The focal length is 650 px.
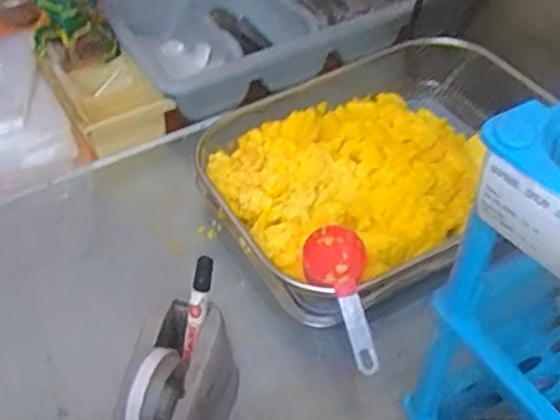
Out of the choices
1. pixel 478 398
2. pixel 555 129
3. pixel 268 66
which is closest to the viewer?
pixel 555 129

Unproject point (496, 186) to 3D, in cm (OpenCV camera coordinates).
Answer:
(9.9, -1.1, 31.3)

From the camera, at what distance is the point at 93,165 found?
2.498 ft

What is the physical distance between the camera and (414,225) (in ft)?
2.045

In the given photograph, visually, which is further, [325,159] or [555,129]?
[325,159]

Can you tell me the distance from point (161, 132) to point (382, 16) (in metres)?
0.320

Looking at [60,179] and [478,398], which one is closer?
[478,398]

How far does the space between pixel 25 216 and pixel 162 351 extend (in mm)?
307

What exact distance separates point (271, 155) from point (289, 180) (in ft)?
0.116

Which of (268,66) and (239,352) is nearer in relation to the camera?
(239,352)

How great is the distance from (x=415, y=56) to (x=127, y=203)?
15.34 inches

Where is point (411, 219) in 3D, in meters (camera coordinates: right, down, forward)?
(0.122, 0.009, 0.622)

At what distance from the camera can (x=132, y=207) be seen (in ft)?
2.457

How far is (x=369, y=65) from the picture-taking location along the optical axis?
0.812 meters

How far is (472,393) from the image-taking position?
53.2 cm

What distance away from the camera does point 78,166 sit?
75.8 centimetres

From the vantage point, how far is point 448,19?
924 mm

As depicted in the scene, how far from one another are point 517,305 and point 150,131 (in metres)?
0.484

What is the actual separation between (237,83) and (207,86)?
3.7cm

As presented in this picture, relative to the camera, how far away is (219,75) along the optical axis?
793 mm

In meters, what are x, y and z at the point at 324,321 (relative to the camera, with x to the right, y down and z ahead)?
(0.039, 0.100, 0.584)

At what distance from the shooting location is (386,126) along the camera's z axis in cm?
73.9

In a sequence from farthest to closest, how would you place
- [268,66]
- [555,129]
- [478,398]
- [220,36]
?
[220,36]
[268,66]
[478,398]
[555,129]
